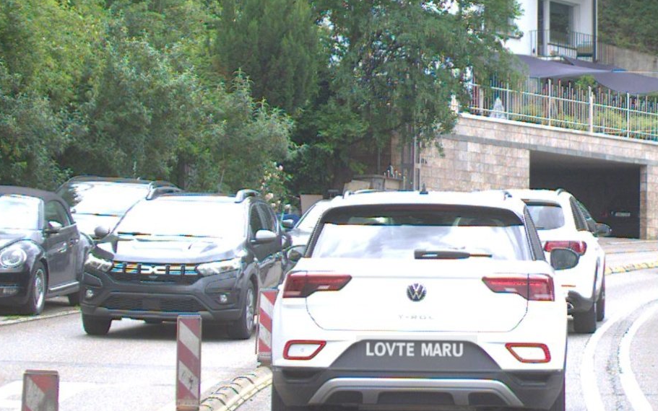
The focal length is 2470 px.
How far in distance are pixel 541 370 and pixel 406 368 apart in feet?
2.47

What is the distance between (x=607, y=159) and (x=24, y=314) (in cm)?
4469

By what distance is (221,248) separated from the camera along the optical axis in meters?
26.1

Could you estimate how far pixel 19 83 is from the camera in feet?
117

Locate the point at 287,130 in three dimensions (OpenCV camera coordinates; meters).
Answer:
(-0.81, -1.45, 47.81)

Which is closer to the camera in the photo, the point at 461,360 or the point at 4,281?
the point at 461,360

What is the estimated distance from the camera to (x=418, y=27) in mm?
56682

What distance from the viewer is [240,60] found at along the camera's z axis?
164ft

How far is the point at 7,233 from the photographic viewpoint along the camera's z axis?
29105mm

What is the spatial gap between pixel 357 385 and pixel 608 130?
65400 millimetres

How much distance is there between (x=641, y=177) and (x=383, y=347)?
212 ft

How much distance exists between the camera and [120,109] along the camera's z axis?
139ft

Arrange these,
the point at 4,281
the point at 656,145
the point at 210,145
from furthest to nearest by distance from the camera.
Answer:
the point at 656,145, the point at 210,145, the point at 4,281

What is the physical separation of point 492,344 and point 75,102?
27.5 meters

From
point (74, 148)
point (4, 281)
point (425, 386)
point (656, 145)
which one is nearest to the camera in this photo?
point (425, 386)

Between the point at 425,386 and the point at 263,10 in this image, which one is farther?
the point at 263,10

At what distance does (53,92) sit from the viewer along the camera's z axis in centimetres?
3691

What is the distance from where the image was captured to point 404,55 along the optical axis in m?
59.9

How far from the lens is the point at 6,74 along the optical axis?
118ft

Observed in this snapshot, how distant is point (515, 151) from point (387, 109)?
7.67 meters

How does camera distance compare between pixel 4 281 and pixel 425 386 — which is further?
pixel 4 281

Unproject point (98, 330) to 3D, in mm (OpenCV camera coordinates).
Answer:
(-2452, 1330, 26534)

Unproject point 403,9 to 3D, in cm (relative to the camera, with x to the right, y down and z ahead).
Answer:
(178, -466, 5905)
